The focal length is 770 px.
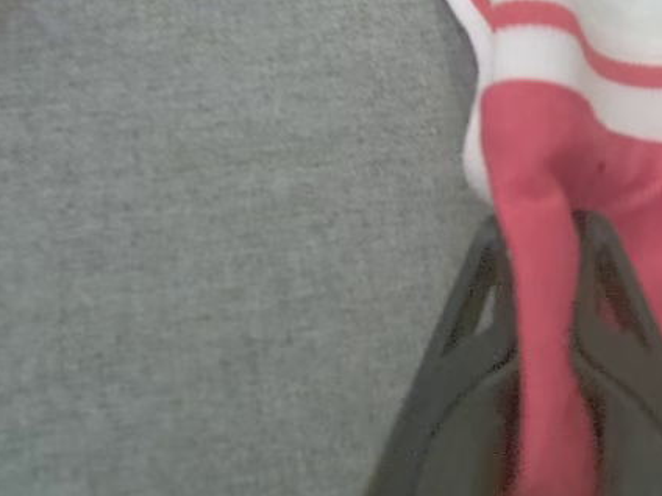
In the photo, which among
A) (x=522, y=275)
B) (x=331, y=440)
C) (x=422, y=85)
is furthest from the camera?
(x=422, y=85)

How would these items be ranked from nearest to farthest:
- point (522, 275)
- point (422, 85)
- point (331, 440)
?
point (522, 275)
point (331, 440)
point (422, 85)

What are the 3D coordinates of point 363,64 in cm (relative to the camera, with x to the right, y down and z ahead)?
(0.6, -3.8, 15.8)

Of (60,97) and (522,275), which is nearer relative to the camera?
(522,275)

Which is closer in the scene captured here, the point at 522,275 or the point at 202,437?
the point at 522,275

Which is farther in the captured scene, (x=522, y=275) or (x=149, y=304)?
(x=149, y=304)

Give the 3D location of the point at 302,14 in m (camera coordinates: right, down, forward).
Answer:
(-0.006, -0.049, 0.163)

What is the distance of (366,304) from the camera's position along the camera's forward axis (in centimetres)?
14.1

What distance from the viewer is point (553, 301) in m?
0.084

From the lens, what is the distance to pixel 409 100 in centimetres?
15.4

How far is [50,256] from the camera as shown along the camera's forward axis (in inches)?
5.82

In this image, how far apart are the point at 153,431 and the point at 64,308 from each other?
0.086 ft

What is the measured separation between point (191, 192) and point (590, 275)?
0.279ft

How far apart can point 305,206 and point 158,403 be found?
41 mm

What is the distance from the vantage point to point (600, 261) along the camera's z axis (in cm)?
8.8

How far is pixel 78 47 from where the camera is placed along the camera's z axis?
6.43 inches

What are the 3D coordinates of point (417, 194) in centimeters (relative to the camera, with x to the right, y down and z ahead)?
(1.6, -1.0, 14.7)

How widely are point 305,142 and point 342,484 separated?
6.2cm

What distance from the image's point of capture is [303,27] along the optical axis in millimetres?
163

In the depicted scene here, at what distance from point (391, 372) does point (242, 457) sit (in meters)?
0.027

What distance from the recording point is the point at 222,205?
0.490 ft

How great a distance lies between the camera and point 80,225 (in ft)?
0.491
